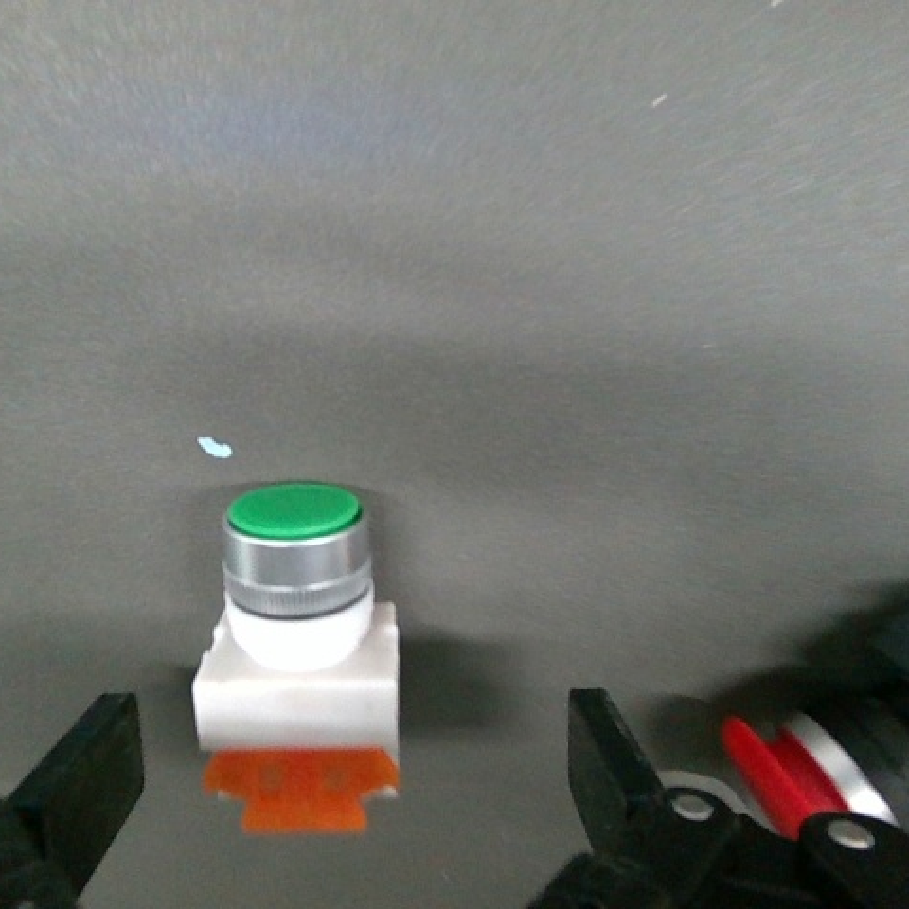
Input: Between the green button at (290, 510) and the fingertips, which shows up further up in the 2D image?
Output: the green button at (290, 510)
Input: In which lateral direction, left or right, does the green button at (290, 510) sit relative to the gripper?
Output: left
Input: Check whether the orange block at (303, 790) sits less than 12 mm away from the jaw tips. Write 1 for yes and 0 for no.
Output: 0
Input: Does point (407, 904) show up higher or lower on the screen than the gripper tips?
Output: lower
